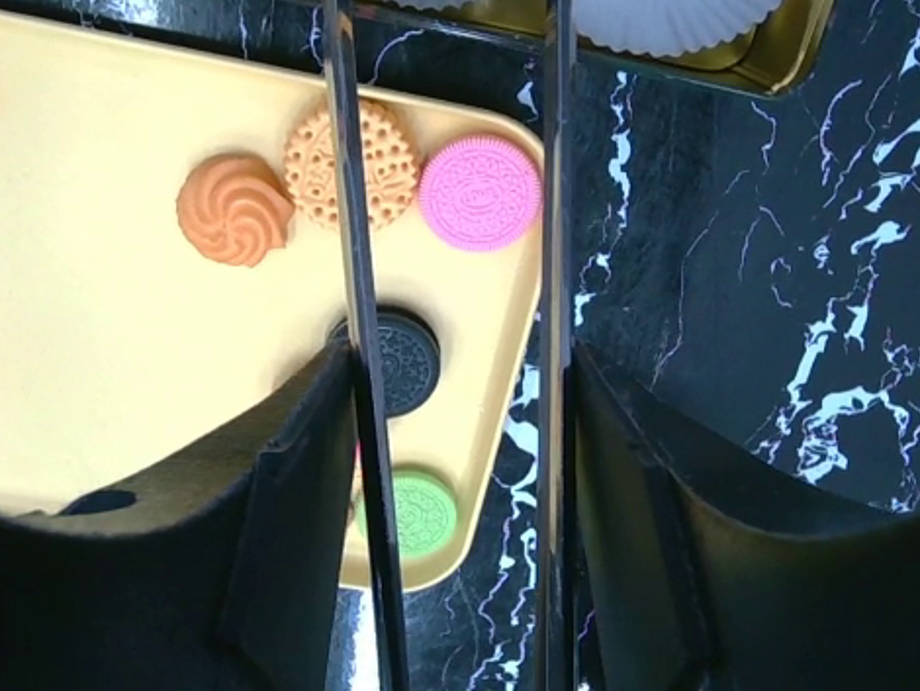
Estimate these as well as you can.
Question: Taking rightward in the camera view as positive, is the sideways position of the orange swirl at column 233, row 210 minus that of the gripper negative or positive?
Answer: Negative

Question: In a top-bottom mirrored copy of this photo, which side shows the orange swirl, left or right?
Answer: Left

